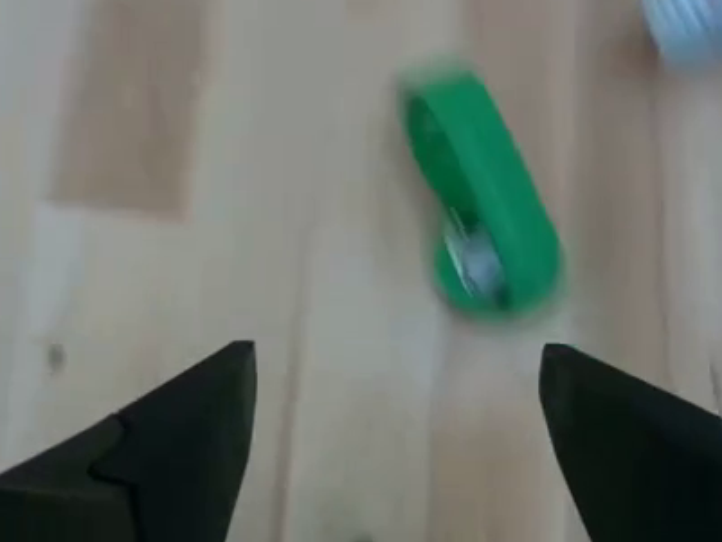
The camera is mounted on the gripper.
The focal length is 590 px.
**Question:** Could you work out the distance between the green carabiner at pixel (x=483, y=216) and the spot at (x=476, y=528)? A rough figure will do. Reply in plain English.
**Answer:** The direct distance between the green carabiner at pixel (x=483, y=216) and the spot at (x=476, y=528) works out to 10 cm.

**Question:** What's the spatial distance between the spot at (x=288, y=413) and the spot at (x=65, y=458)? A rough figure will do. Reply in plain English.
**Answer:** The real-world distance between the spot at (x=288, y=413) and the spot at (x=65, y=458) is approximately 12 cm.

**Question:** Distance from the spot at (x=640, y=415) to the spot at (x=71, y=307)? A rough figure will do. Reply in plain English.
**Answer:** distance from the spot at (x=71, y=307) to the spot at (x=640, y=415) is roughly 17 cm

